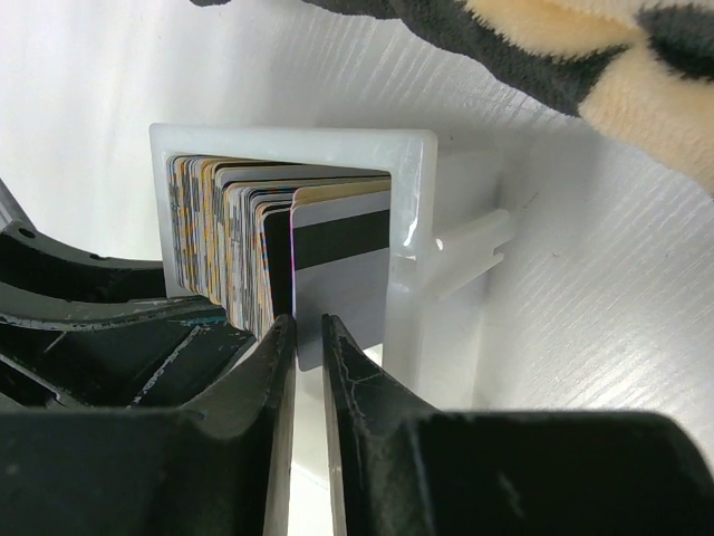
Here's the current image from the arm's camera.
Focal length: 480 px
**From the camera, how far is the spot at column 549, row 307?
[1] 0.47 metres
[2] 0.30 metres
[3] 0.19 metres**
[3] 0.19 metres

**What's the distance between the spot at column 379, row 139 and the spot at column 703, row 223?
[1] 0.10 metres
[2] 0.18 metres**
[1] 0.10 metres

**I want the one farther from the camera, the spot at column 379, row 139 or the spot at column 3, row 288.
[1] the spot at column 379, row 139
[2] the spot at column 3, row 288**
[2] the spot at column 3, row 288

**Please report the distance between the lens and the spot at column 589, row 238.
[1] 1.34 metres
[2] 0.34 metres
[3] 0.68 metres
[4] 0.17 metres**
[4] 0.17 metres

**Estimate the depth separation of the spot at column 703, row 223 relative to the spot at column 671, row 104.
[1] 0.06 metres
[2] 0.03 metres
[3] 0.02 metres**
[1] 0.06 metres

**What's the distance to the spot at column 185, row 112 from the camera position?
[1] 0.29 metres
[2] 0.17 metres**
[1] 0.29 metres

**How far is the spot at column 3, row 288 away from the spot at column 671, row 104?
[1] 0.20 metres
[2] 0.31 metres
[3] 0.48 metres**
[1] 0.20 metres

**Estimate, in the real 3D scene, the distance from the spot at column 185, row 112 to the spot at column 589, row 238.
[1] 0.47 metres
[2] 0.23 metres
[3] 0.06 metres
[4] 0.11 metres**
[2] 0.23 metres

